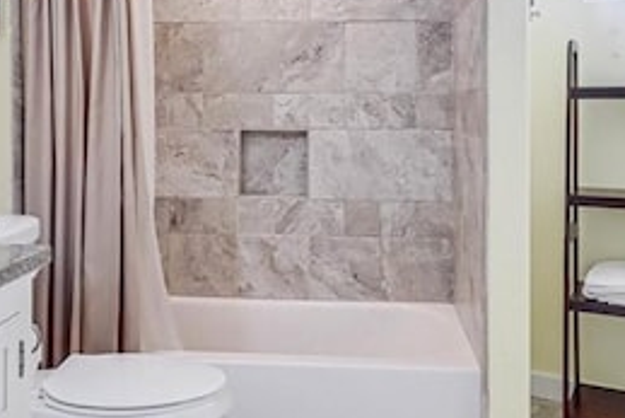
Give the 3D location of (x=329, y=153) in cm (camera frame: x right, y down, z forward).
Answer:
(7, -24, 330)

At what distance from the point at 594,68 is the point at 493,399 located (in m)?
1.31

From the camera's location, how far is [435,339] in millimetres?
3104

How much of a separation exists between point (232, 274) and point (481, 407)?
4.05ft

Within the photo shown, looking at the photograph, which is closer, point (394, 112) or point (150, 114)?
point (150, 114)

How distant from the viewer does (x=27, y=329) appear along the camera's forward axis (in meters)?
1.51

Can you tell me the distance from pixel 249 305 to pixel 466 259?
93 cm

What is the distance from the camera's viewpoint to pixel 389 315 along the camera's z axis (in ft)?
10.7

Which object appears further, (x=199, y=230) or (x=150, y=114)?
(x=199, y=230)

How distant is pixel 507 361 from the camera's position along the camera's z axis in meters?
2.46

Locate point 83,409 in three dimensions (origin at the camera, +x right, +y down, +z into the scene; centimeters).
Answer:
(-57, 49, 199)

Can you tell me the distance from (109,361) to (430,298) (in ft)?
4.87

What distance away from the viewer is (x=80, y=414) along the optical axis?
1989 mm

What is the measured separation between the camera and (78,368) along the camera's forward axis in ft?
7.36

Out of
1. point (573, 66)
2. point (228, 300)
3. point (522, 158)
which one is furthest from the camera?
point (228, 300)

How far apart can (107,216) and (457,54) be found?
4.88 ft

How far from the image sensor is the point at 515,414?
249cm

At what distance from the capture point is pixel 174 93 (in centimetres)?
333

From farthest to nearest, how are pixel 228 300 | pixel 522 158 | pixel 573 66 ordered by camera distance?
pixel 228 300 > pixel 573 66 > pixel 522 158

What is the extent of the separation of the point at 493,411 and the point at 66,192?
151cm

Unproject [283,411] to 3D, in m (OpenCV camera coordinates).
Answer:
(-0.10, 0.65, 2.64)

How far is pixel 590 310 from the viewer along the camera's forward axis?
2.72m

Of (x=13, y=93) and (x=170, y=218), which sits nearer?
(x=13, y=93)
